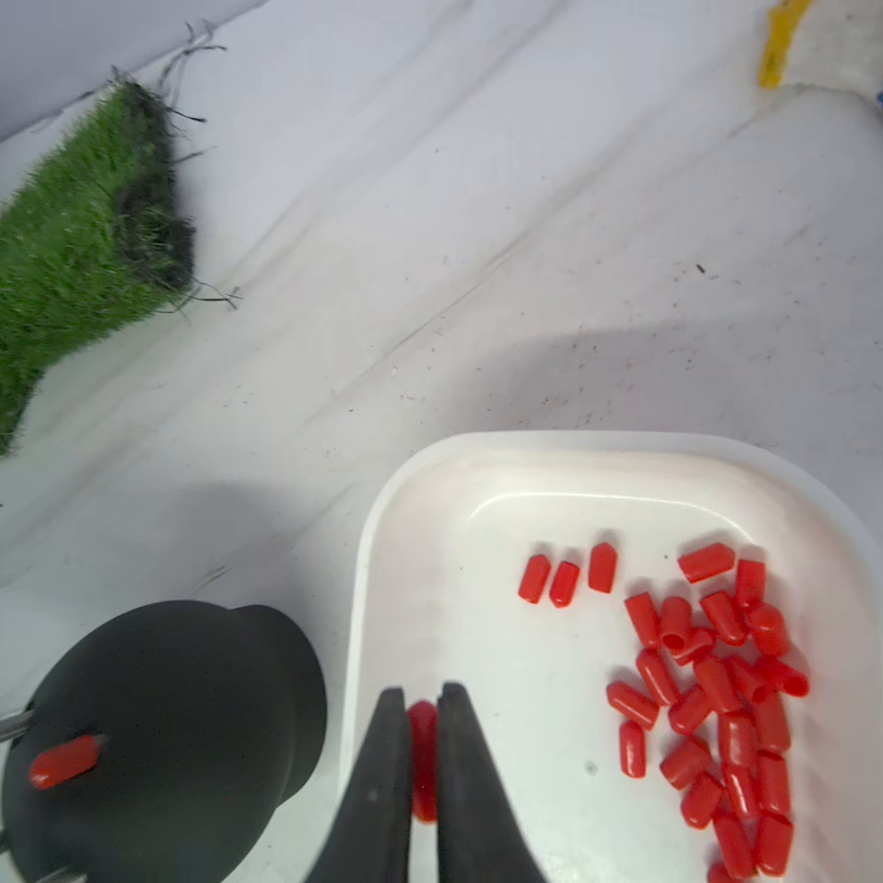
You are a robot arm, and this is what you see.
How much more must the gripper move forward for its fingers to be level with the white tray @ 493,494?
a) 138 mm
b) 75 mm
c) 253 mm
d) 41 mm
a
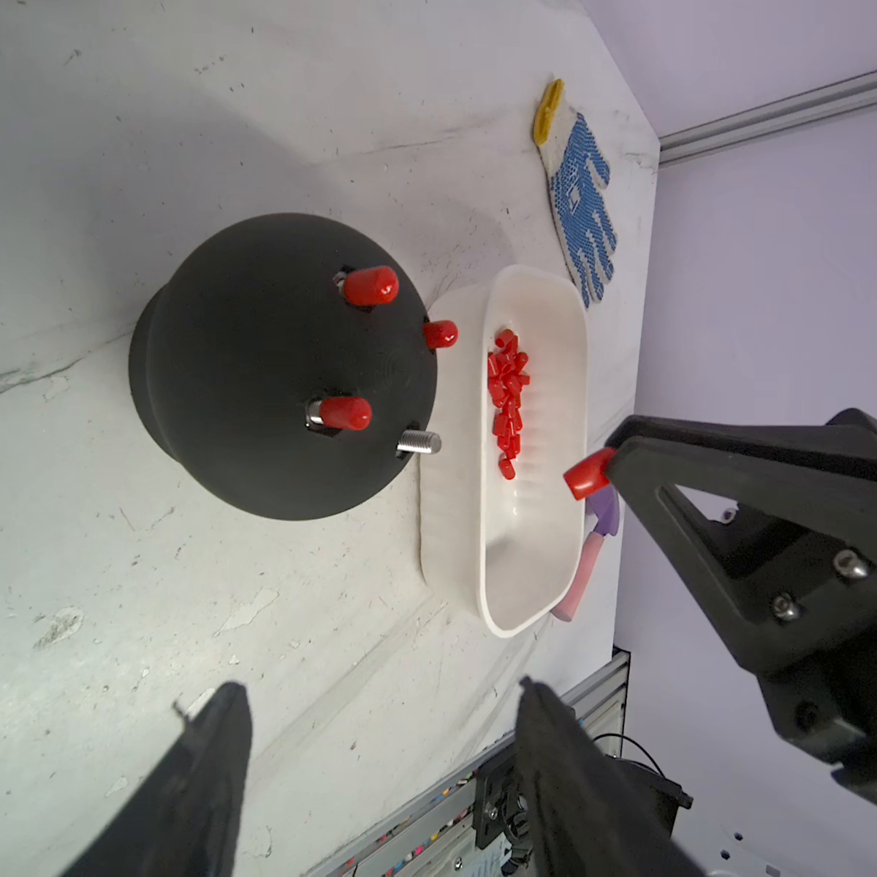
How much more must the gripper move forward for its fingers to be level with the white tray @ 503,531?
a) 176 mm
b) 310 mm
b
